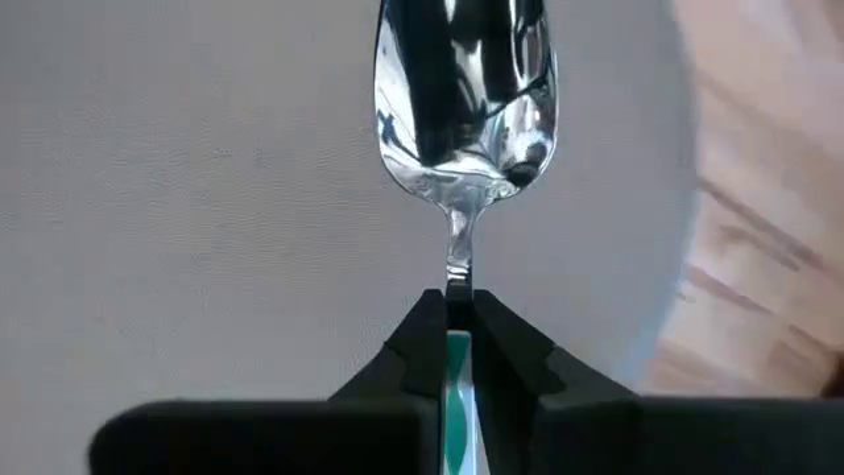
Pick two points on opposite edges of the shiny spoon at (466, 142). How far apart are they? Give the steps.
True size ≈ 4.3 cm
Edges: (379, 142), (554, 142)
Apparent size = 554 − 379 = 175 px
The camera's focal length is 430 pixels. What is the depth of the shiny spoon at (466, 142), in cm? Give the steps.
Distance = focal length × true size / apparent size = 430 × 4.3 / 175 = 10.6 cm
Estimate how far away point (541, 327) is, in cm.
22.9
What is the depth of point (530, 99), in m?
0.102
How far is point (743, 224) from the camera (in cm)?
25.0
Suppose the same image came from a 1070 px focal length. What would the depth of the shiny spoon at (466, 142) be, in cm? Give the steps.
Distance = focal length × true size / apparent size = 1070 × 4.3 / 175 = 26.3 cm
